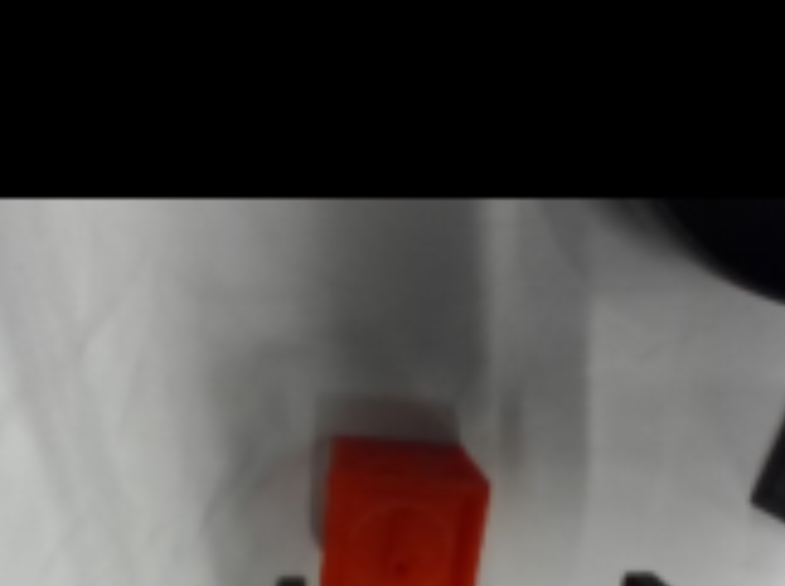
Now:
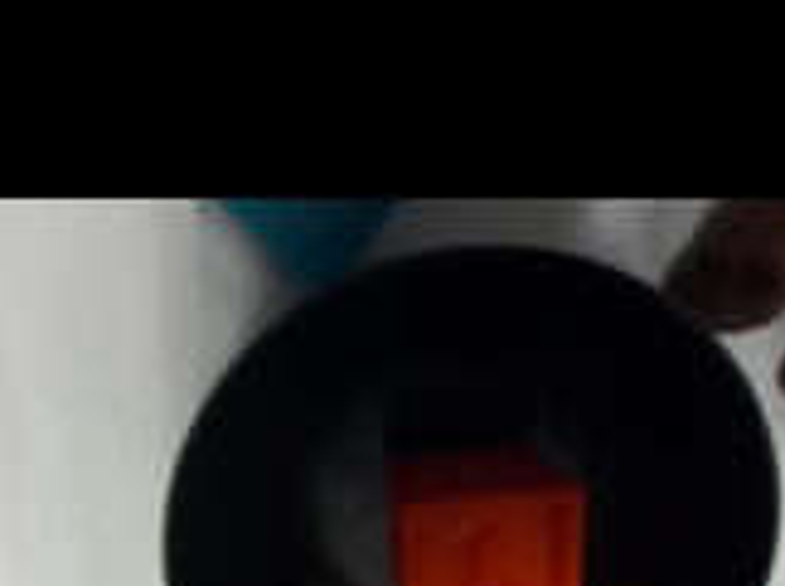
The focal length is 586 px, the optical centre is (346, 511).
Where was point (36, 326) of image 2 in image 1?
out of view
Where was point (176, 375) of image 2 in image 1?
out of view
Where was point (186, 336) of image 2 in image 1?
out of view
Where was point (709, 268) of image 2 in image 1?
out of view
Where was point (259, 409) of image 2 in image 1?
out of view
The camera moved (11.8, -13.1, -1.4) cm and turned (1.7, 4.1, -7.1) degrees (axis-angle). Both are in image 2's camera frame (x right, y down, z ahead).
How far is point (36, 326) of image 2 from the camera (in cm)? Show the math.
Same point in image 1: out of view, so can't triangulate
Depth ~ 20.4 cm
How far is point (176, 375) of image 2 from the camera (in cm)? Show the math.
Same point in image 1: out of view, so can't triangulate
Depth ~ 21.0 cm
